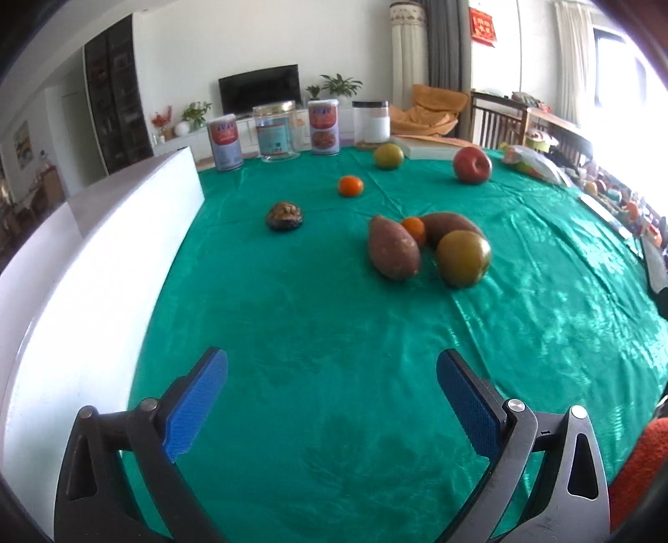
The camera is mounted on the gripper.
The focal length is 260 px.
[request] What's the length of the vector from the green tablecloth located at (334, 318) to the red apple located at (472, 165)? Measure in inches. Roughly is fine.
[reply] roughly 14 inches
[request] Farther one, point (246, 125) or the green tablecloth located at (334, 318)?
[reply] point (246, 125)
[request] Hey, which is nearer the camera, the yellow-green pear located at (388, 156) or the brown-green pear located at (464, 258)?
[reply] the brown-green pear
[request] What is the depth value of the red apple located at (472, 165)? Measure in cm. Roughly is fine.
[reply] roughly 34 centimeters
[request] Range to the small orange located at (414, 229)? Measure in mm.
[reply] roughly 229 millimeters
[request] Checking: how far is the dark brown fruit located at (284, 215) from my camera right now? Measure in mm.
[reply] roughly 273 millimeters
